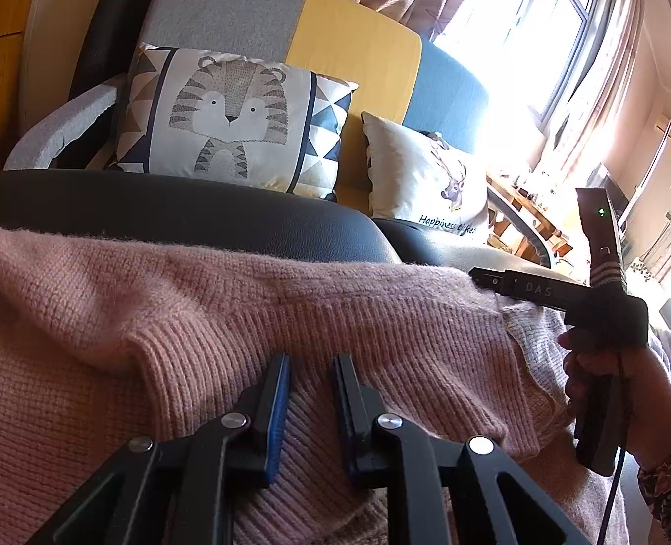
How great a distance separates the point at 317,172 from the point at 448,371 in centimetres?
59.8

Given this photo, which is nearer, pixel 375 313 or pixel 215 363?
pixel 215 363

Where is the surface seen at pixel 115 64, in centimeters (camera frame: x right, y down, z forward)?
(-52.9, -53.2, 46.8)

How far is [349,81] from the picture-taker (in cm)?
67.6

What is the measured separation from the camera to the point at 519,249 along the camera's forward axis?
1.245 meters

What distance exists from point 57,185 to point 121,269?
0.159 m

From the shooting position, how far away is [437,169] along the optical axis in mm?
754

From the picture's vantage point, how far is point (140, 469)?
1.94 inches

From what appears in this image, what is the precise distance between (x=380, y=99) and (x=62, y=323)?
852mm

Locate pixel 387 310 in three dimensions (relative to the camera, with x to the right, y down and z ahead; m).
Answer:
(0.026, 0.018, 0.146)

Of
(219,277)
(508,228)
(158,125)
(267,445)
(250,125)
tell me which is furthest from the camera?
(508,228)

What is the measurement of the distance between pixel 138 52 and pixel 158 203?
57.0 cm

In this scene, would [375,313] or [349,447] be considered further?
[375,313]

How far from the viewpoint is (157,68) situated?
43.0cm

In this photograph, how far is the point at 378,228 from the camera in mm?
314

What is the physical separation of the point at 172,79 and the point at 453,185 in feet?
2.452

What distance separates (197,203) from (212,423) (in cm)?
18.8

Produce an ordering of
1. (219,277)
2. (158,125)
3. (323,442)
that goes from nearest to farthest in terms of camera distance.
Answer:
(323,442) < (219,277) < (158,125)

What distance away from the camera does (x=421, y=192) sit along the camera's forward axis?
73.4 centimetres

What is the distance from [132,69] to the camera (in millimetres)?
446

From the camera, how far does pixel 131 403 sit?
0.086 m

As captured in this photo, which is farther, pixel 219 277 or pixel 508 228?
pixel 508 228

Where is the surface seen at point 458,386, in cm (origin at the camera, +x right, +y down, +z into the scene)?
(5.7, 5.1, 12.3)
